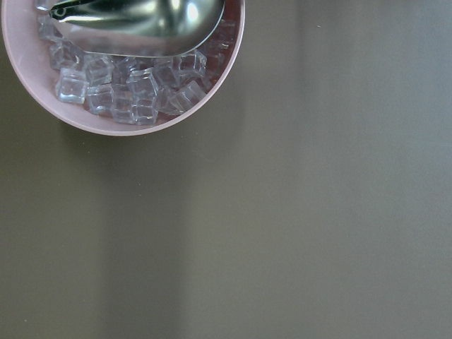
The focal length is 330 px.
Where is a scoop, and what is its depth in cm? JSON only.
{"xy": [152, 28], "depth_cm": 26.4}
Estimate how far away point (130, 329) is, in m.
0.367
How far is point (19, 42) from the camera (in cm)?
28.1
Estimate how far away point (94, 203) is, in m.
0.367
